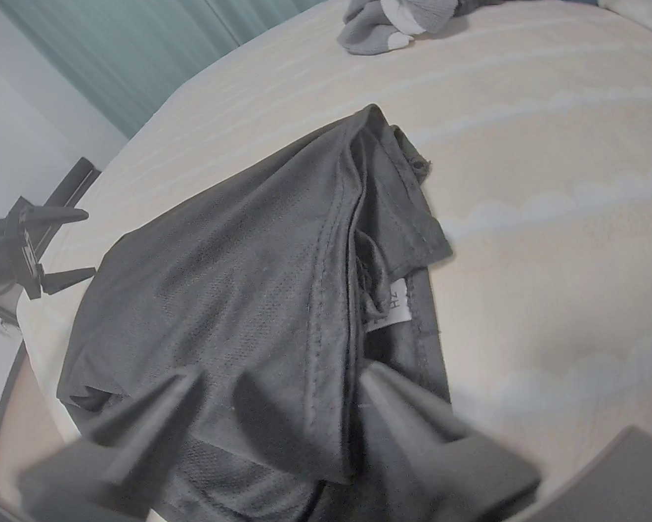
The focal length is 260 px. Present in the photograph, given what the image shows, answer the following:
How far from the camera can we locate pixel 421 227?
11.9 centimetres

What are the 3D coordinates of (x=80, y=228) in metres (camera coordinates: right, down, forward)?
(-0.598, -0.070, 0.447)

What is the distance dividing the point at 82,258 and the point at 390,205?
1.654 ft

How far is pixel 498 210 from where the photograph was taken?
11.4 cm

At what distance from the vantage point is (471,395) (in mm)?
84

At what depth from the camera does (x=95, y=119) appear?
156.0 centimetres

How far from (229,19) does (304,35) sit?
113.1cm

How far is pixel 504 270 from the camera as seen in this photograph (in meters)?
0.10

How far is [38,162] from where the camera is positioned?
122.0cm

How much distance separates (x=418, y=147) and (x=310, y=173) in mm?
73

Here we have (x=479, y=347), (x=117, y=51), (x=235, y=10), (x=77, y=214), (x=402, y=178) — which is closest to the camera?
(x=479, y=347)

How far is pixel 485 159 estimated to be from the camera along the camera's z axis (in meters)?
0.13

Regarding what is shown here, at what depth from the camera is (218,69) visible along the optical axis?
2.360 feet

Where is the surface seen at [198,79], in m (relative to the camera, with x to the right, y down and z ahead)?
(-0.516, -0.780, 0.846)

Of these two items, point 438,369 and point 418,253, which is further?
point 418,253

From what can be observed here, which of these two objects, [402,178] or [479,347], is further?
[402,178]

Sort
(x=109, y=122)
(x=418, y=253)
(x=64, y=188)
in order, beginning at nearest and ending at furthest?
(x=418, y=253)
(x=64, y=188)
(x=109, y=122)

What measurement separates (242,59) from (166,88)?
4.661 feet

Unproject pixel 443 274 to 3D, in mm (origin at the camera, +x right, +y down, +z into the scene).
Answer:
(52, 6, 111)

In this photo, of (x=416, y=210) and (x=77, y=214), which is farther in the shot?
(x=77, y=214)

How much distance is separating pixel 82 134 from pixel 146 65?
39.08 inches

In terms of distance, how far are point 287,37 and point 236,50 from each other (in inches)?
22.96

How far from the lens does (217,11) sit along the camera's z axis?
968 mm
